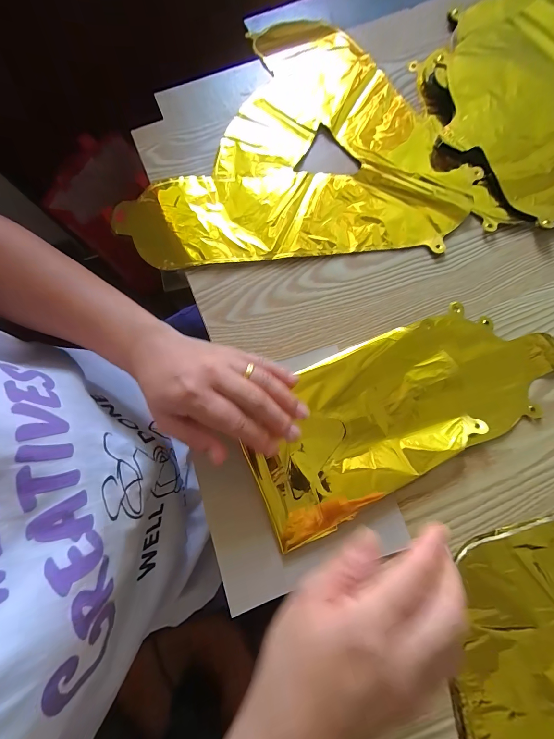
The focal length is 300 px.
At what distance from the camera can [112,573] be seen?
0.201 m

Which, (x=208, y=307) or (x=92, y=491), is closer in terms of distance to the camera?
(x=92, y=491)

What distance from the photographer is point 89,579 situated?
182mm

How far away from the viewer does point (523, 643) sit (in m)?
0.250

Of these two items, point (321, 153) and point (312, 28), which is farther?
point (312, 28)

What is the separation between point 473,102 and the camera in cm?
35.1

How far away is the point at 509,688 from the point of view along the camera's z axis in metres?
0.245

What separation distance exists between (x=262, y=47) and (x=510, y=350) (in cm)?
48.5

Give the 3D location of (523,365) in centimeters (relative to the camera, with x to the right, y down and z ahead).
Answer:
(24.6, -0.5, 30.2)

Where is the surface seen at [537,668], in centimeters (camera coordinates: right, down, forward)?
(20.8, 23.8, 24.8)

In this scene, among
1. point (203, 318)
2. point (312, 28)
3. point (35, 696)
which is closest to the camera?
point (35, 696)

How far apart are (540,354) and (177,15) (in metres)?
0.624

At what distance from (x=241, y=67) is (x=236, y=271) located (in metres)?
0.285

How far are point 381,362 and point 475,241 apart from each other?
0.588ft

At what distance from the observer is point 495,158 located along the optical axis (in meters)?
0.348

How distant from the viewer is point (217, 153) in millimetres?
345

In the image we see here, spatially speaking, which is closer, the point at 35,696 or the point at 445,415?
the point at 35,696

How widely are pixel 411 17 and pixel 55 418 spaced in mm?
627

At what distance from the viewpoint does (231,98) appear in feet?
1.196

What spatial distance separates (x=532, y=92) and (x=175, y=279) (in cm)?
69.7

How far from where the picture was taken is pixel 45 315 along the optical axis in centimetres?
25.1

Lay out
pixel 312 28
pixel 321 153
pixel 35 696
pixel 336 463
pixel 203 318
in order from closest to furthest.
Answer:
pixel 35 696
pixel 336 463
pixel 203 318
pixel 321 153
pixel 312 28

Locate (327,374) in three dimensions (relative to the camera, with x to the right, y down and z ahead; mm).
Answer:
(49, 4, 294)
